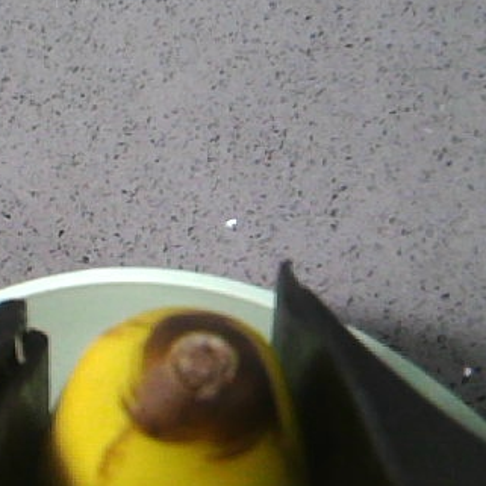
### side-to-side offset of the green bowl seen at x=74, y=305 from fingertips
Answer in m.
Left 0.019m

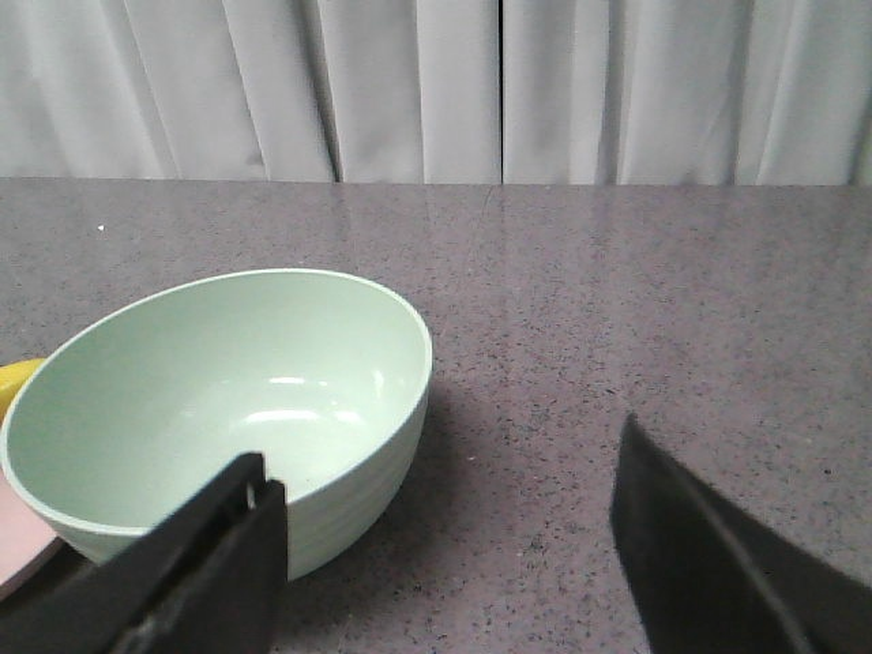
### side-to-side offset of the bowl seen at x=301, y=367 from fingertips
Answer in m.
Left 0.087m

